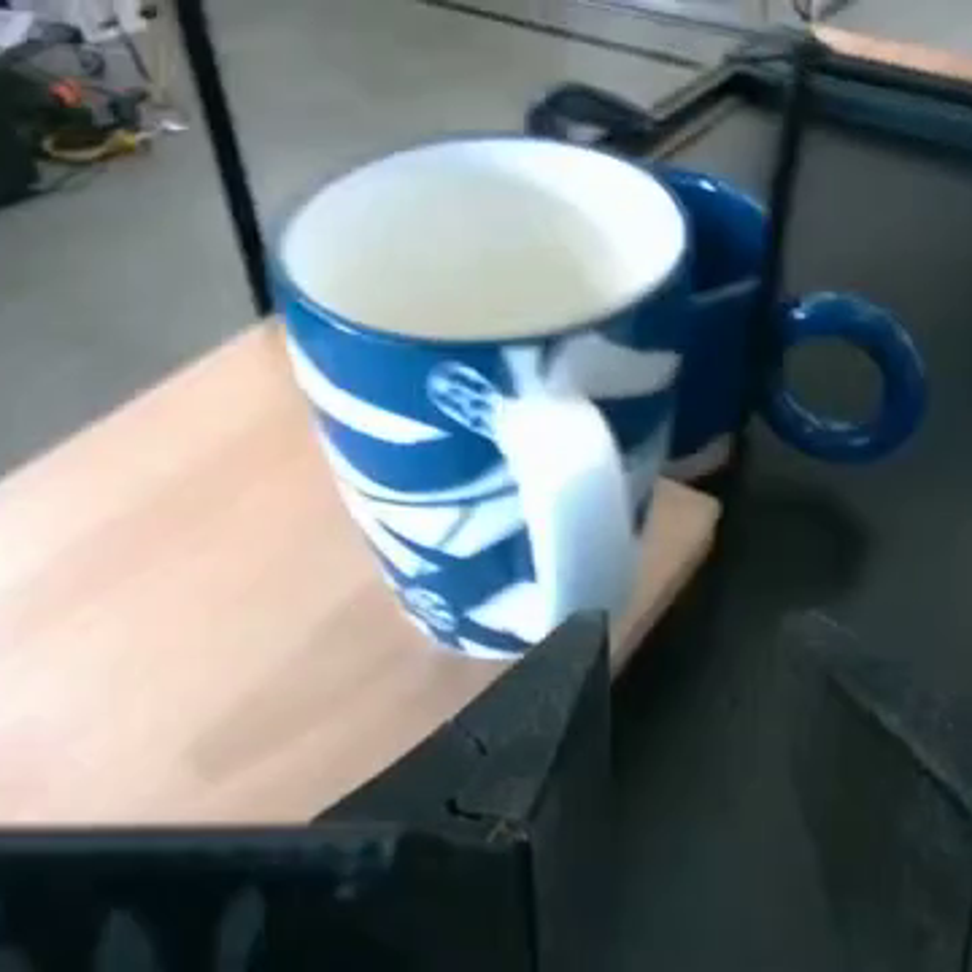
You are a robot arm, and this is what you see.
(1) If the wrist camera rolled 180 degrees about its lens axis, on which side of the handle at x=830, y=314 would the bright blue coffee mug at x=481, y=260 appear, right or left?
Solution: Right.
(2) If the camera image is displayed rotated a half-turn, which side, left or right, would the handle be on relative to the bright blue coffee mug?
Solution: Left.
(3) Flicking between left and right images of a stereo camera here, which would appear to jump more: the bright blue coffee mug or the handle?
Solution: The bright blue coffee mug.
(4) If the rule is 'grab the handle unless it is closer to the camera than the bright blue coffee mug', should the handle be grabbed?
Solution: Yes.
